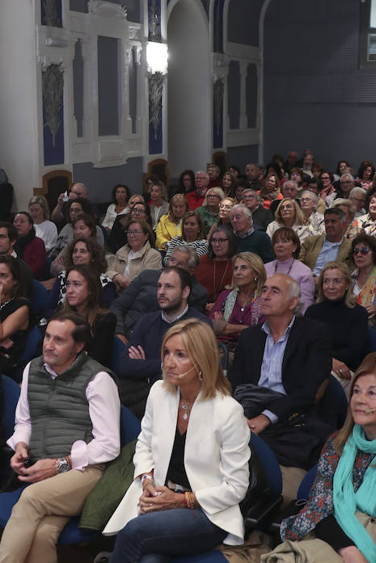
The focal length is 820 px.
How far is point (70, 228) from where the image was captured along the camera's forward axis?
6.80 meters

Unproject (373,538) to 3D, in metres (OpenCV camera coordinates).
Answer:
(0.58, 0.80, 2.66)

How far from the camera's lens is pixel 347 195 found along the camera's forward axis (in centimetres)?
947

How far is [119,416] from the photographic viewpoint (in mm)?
3374

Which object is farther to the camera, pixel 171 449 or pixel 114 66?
pixel 114 66

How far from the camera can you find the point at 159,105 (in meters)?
13.1

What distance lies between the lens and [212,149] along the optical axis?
15244mm

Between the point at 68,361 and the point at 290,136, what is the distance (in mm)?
15010

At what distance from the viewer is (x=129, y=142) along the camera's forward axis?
12163 mm

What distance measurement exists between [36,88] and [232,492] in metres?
7.58

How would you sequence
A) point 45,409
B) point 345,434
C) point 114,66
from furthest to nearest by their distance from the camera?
point 114,66, point 45,409, point 345,434

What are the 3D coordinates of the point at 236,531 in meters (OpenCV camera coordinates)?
(0.16, 0.86, 2.91)

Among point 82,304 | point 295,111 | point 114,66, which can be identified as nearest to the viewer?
point 82,304

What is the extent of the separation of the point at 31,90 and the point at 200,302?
5.89 metres

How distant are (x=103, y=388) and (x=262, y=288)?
1.64 m

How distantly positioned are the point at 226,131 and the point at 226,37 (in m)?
1.77

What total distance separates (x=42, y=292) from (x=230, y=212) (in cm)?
180

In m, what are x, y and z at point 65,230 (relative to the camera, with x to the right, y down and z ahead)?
(-1.04, -0.43, 6.88)

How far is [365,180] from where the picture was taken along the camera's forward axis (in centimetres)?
1191

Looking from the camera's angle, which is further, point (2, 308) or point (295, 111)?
point (295, 111)

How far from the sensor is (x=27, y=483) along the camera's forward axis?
10.7 ft

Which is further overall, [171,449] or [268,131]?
[268,131]

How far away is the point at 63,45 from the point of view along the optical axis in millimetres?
10073
